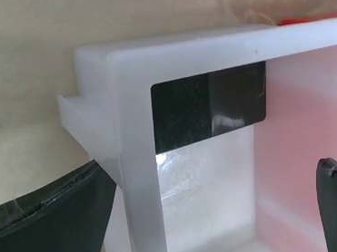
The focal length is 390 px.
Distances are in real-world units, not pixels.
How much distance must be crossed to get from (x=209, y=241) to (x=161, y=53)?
17.0 centimetres

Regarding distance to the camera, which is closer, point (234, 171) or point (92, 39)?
point (92, 39)

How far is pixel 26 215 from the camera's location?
96 mm

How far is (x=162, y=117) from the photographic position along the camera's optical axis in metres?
0.188

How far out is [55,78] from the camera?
0.179 m

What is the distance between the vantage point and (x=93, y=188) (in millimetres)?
130

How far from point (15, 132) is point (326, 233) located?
132 millimetres

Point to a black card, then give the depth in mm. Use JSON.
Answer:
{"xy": [207, 112], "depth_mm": 202}

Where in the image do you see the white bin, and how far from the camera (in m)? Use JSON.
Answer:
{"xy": [134, 152], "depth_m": 0.119}

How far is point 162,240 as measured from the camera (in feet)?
0.433

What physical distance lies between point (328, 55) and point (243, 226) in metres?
0.138

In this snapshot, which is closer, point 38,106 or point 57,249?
point 57,249

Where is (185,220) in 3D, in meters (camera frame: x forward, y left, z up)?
(0.237, -0.011, -0.056)

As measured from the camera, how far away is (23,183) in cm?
18.7

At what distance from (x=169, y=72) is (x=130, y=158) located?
0.090ft

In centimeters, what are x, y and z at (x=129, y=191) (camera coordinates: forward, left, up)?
(12.1, 1.1, -1.9)

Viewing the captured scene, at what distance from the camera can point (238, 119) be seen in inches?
8.52

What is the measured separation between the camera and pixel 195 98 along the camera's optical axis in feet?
0.638
